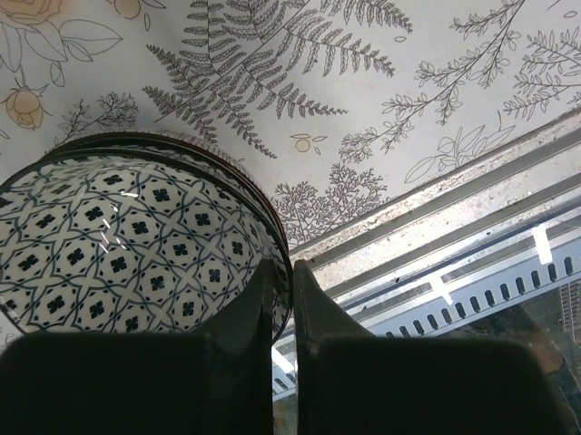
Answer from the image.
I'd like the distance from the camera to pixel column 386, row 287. Roughly 24.3 cm.
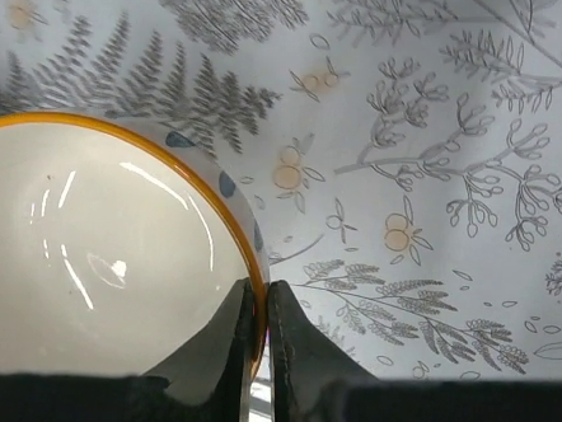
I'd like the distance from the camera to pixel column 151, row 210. Roughly 16.3 cm.
